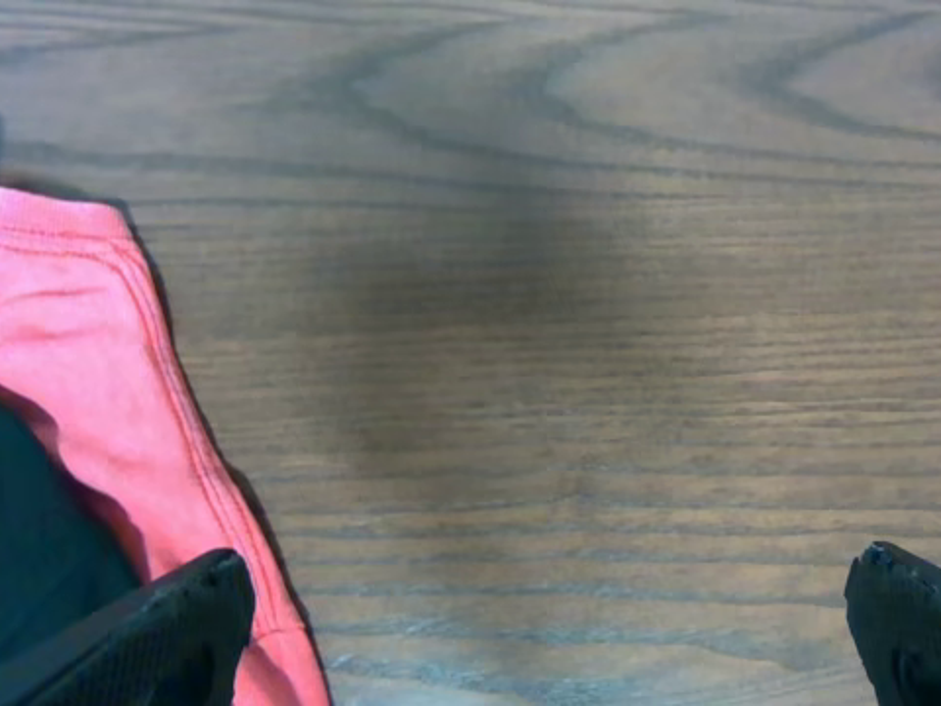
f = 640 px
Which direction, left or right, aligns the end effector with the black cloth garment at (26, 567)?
left

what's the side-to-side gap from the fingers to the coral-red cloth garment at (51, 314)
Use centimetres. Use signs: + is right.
-18.2

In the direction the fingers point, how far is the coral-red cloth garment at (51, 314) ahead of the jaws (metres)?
0.141

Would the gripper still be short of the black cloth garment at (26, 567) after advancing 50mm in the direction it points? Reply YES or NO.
YES

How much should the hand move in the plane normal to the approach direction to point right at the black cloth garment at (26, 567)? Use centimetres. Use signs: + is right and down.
[-16.6, 7.6]

